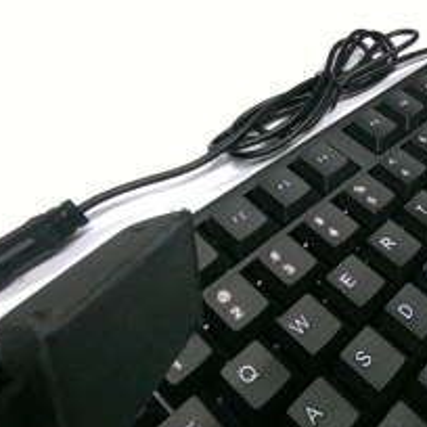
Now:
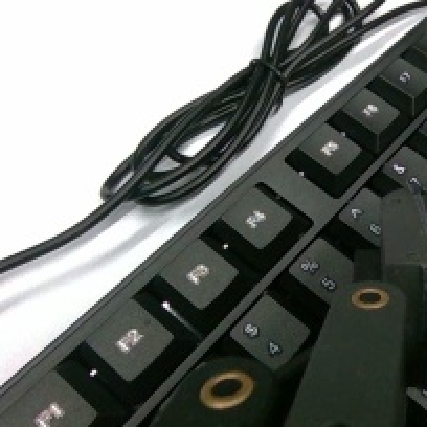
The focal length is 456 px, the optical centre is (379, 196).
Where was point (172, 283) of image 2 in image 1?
[267, 189]
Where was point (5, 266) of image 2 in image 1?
[147, 182]
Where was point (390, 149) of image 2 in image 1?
[417, 129]
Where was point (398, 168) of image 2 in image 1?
[423, 139]
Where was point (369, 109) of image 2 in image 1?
[403, 103]
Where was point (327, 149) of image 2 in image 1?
[373, 123]
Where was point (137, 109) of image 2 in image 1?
[232, 101]
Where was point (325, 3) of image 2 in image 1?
[370, 43]
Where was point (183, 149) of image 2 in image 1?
[264, 126]
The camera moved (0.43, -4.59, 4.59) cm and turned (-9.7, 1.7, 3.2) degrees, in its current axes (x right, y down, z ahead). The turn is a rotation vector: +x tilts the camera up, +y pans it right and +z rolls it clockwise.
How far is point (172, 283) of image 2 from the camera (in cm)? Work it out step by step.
Match in image 1: (267, 189)
Lens distortion: small
With the camera's turn undone = (267, 189) rotated by (9.7, -1.7, -3.2) degrees = (248, 117)
Shift in y = 117 - 283 = -166 px
Pixels from centre = 117 - 196 = -79 px
Depth = (focal length * move down - pixels from centre * move ahead) / shift = (456 * (-4.59) - (-79) * 4.59) / (-166) = (-2093.04 - (-362.61)) / (-166) = -1730.43 / (-166) = 10.4 cm
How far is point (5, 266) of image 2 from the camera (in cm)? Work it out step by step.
Match in image 1: (147, 182)
Lens distortion: too large to triangulate
Depth ~ 11.5 cm
